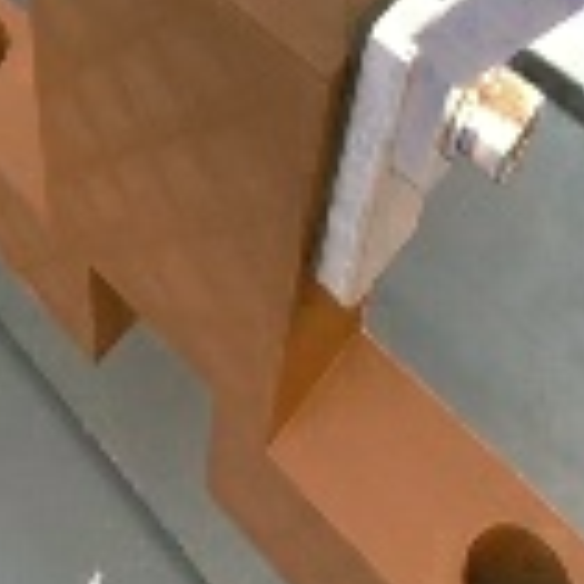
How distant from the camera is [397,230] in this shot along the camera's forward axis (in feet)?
0.45

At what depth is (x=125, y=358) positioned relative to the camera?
392 mm

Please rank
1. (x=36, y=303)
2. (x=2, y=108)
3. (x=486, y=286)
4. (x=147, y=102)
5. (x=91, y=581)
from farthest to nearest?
(x=36, y=303)
(x=91, y=581)
(x=486, y=286)
(x=2, y=108)
(x=147, y=102)

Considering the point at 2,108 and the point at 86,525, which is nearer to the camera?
the point at 2,108

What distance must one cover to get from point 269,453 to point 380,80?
0.240 ft

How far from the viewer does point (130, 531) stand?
39.1cm

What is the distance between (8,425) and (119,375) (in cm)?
6.1

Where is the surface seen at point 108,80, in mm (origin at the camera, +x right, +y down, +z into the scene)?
(-31, -27, 145)

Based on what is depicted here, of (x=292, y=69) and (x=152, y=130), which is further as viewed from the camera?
(x=152, y=130)

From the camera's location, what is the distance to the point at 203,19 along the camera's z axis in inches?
4.79

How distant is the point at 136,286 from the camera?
0.17 m

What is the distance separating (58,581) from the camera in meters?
0.38

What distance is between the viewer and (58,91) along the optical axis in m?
0.16

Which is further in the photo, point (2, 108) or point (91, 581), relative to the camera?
point (91, 581)

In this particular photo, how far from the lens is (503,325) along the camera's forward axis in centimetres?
33.2

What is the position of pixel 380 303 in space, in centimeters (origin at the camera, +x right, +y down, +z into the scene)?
(3.4, 0.3, 35.7)

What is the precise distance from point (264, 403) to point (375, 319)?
20.3cm

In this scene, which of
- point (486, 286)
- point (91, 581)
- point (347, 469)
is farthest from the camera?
point (91, 581)

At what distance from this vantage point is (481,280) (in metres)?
0.33

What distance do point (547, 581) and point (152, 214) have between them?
3.57 inches

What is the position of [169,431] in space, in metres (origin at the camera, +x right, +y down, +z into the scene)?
(-0.055, 0.046, 0.384)

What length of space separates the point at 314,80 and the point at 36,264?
0.360 feet

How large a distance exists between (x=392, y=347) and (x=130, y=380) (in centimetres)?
11.8
